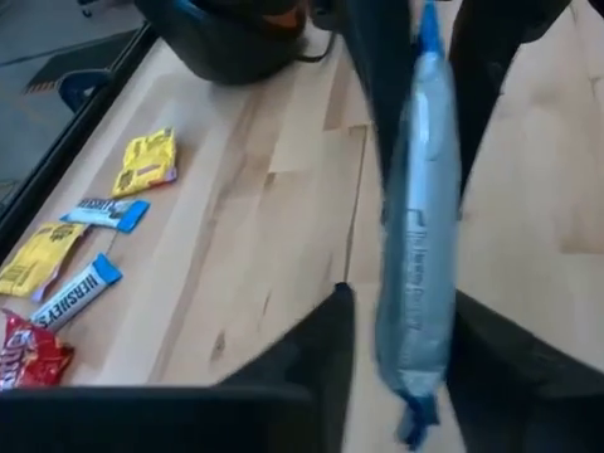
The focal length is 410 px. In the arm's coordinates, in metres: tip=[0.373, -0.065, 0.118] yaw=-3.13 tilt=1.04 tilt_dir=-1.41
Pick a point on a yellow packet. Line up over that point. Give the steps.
Yellow packet: at (23, 278)
Where the gripper would land: (396, 301)
Error right in the picture ≈ -0.344 m
Error up in the picture ≈ 0.133 m
Picture right, in the arm's axes = (cos(yaw), sin(yaw)) = (cos(-3.13), sin(-3.13)) = (-1.000, -0.012)
Picture up, in the arm's axes = (-sin(yaw), cos(yaw)) = (0.012, -1.000)
Move = error right · picture right + error up · picture up = -0.344 · (-1.000, -0.012) + 0.133 · (0.012, -1.000) = (0.346, -0.129) m
Target = tip + move = (0.373, -0.065) + (0.346, -0.129) = (0.719, -0.194) m
Distance to move = √(0.346² + (-0.129)²) = 0.369 m
Lined up to begin with (within 0.02 m)? 0.369 ≥ 0.02, so no
